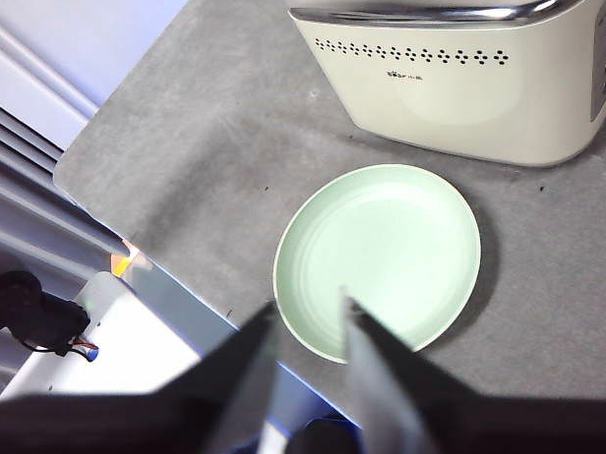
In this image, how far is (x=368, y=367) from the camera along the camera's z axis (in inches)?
3.90

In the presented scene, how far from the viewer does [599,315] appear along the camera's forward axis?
12.58 inches

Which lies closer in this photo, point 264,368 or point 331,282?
point 264,368

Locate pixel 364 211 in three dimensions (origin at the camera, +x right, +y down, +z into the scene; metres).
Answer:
(0.063, -0.016, 0.451)

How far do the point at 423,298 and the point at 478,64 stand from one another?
191 millimetres

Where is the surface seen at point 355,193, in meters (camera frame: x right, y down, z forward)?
(0.055, -0.035, 0.457)

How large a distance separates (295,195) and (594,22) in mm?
324

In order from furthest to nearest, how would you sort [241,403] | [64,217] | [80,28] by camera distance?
[64,217]
[80,28]
[241,403]

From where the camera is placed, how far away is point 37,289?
458 millimetres

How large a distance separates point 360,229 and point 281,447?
0.694 feet

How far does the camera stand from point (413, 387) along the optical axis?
0.270 feet

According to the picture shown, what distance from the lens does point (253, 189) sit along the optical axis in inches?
21.78

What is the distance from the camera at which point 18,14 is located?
1.222 metres

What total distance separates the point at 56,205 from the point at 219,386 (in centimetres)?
162.8

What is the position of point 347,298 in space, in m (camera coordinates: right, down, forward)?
(0.042, 0.067, 0.413)

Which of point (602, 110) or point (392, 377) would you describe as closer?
point (392, 377)

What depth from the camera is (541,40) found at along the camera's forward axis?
267mm

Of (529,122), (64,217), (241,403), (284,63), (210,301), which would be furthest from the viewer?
(64,217)

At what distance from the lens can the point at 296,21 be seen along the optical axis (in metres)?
0.376

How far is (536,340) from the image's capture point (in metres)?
0.331

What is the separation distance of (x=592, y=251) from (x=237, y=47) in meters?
0.593

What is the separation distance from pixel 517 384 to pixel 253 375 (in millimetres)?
300

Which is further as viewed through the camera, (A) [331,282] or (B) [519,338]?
(A) [331,282]
